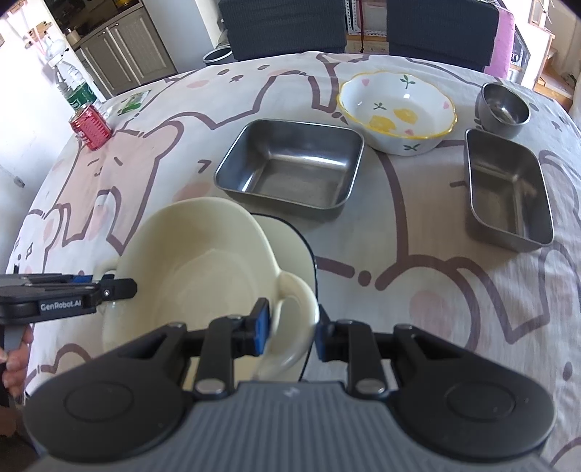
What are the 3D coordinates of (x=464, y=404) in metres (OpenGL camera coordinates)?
(0.039, -0.035, -0.044)

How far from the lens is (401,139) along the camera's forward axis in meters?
0.249

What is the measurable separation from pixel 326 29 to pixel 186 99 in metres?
0.557

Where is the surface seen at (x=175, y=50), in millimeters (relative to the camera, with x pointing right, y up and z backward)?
(-944, 1617, -1638)

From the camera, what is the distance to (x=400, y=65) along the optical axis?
14.58 inches

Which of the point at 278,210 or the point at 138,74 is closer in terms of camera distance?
the point at 278,210

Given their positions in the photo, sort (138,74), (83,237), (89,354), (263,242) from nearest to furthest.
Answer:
(263,242) < (89,354) < (83,237) < (138,74)

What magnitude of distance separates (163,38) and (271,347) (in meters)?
2.445

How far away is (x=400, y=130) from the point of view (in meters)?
0.296

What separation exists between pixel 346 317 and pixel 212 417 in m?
0.192

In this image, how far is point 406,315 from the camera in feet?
0.706

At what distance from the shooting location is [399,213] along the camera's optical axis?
0.844 feet

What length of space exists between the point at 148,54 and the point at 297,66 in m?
2.252

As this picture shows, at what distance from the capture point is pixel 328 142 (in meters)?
0.278

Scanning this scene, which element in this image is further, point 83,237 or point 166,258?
point 83,237

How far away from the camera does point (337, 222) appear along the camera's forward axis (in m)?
0.265

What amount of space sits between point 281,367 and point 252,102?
0.386 m

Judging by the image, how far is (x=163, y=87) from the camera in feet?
1.567

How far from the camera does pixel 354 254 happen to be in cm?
24.8

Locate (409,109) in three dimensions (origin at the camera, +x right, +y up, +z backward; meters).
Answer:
(0.161, 0.187, -0.308)

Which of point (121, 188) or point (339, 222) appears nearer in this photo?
point (339, 222)

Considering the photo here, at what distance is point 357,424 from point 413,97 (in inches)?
15.49

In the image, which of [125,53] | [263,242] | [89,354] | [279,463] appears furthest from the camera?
[125,53]
